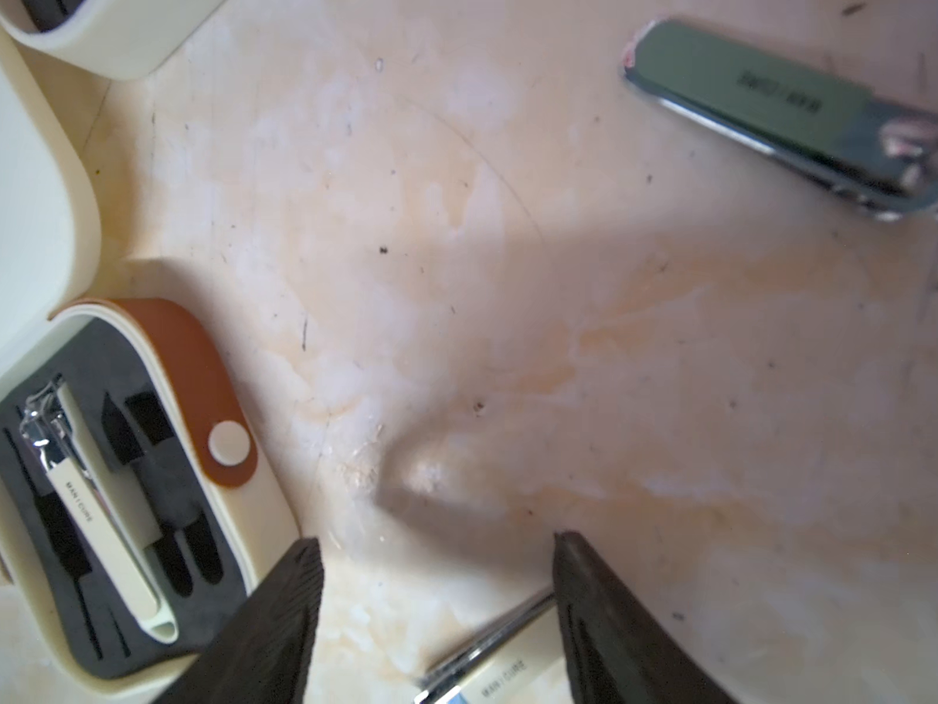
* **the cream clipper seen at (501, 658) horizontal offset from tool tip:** 0.019 m to the right
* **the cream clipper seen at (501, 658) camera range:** 0.108 m
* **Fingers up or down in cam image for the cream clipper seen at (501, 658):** down
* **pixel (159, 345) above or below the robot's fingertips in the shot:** above
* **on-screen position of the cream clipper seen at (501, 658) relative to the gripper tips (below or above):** below
